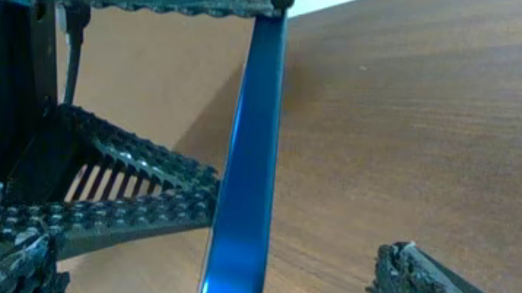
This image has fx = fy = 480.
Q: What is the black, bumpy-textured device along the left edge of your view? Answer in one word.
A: Gripper
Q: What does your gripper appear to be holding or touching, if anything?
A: A long, narrow, shiny blue object
Q: For a student exercise: find the displacement, in the gripper frame, from the fingertips to the spot near (x=251, y=163). (Unit: m)
A: 0.005 m to the right, then 0.026 m up, then 0.004 m back
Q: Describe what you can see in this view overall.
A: A brown surface, with wood grain visible on the right, fills most of the background. Black, bumpy-textured gripper parts show at the left, the top and the lower right. A long, narrow, shiny blue object runs from the top to the bottom of the view.
